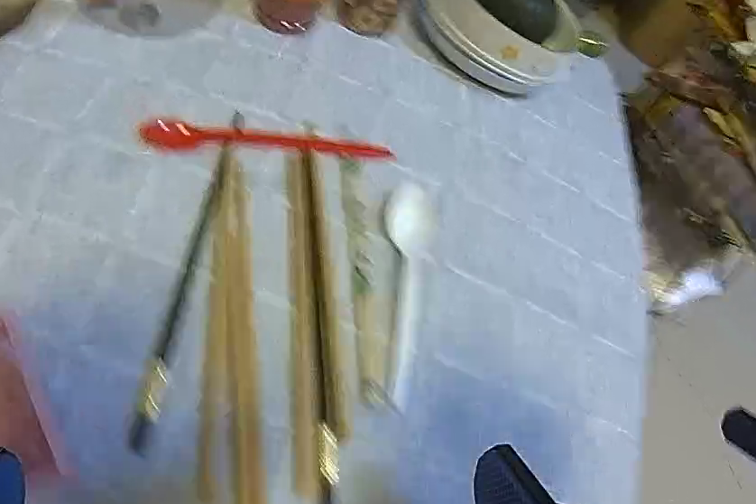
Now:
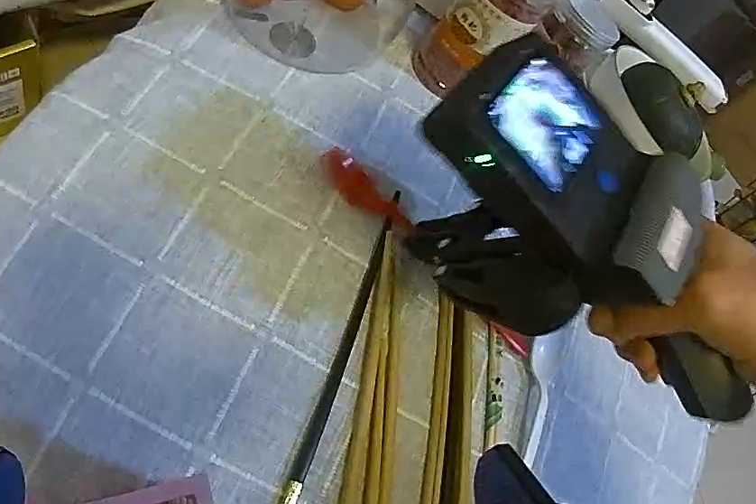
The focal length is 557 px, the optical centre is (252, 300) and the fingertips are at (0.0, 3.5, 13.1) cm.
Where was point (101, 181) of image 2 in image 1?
out of view
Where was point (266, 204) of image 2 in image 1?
[117, 144]
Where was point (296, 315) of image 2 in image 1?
[147, 226]
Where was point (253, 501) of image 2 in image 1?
[123, 388]
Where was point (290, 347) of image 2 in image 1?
[142, 253]
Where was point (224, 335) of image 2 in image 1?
[83, 250]
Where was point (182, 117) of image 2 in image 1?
[44, 94]
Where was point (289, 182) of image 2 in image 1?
[136, 123]
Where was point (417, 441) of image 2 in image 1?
[280, 321]
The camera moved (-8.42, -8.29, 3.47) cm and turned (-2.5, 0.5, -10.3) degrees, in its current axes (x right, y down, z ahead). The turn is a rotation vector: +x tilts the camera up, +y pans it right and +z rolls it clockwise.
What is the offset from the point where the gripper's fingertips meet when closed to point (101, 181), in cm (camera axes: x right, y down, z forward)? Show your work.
In image 1: out of view, so can't triangulate
Depth by eye ≈ 30.9 cm
Right of the camera ≈ -8.7 cm
Down from the camera ≈ -6.9 cm
Offset = (right, down, depth) - fingertips = (-8.7, -6.9, 30.9) - (0.0, 3.5, 13.1) = (-8.7, -10.4, 17.8) cm
If I closed now, would that point be between the fingertips? no
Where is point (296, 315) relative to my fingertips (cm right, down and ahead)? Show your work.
In image 1: (147, 226)
Lens distortion: small
Without the rotation = (147, 226) rotated by (2.5, -0.5, 10.3) degrees = (158, 183)
Parallax in x = 158 - 296 = -138 px
Pixels from centre = 158 - 252 = -94 px
Depth = (focal length · move right - pixels from centre · move ahead) / parallax = (557 · (-8.42) - (-94) · 3.47) / (-138) = (-4689.94 - (-326.18)) / (-138) = -4363.76 / (-138) = 31.6 cm
Right of the camera = (x - centre x) · depth / focal length = (296 - 252) · 31.6 / 557 = 2.5 cm
Down from the camera = (y - centre y) · depth / focal length = (315 - 300) · 31.6 / 557 = 0.9 cm
Offset = (right, down, depth) - fingertips = (2.5, 0.9, 31.6) - (0.0, 3.5, 13.1) = (2.5, -2.6, 18.5) cm
If I closed now, would that point be between the fingertips? no
